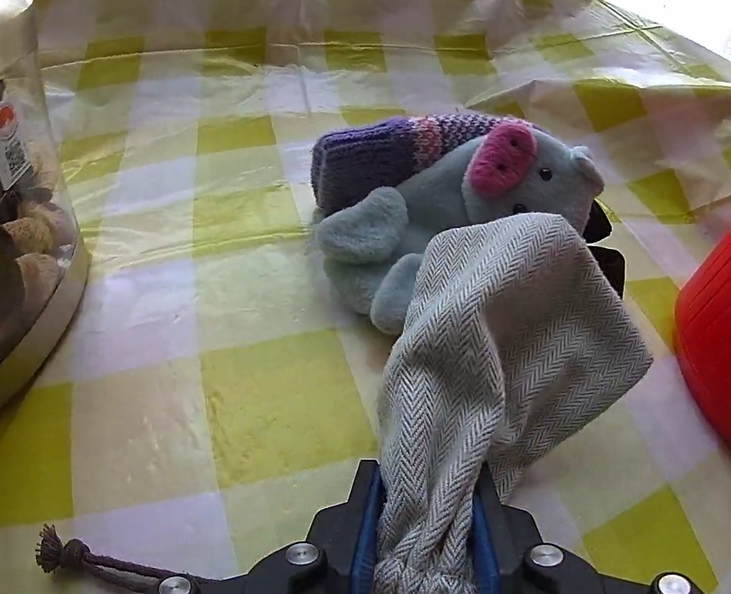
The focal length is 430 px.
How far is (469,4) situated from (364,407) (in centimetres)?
44.6

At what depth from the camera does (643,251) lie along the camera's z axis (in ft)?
0.826

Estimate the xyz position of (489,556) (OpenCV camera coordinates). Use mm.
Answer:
(24, 52, 72)

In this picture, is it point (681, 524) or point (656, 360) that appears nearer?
point (681, 524)

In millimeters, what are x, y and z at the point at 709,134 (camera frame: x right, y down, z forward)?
(304, -166, 280)

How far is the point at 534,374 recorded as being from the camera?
12.1 centimetres

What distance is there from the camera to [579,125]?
0.337m

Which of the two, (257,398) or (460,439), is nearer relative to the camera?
(460,439)

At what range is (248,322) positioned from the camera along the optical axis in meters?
0.170

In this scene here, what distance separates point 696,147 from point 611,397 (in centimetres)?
32.2

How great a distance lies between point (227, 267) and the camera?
7.50 inches

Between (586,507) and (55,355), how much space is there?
0.222m

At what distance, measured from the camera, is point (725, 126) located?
27.0 centimetres

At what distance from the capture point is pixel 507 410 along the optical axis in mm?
116

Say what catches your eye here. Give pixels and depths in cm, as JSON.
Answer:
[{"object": "grey herringbone drawstring bag", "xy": [498, 352], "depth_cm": 11.6}, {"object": "light-blue plush pig glove", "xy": [463, 213], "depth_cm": 17.4}]

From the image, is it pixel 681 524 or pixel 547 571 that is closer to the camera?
pixel 547 571

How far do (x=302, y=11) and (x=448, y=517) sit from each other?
1.367ft

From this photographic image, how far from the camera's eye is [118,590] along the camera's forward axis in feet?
0.307
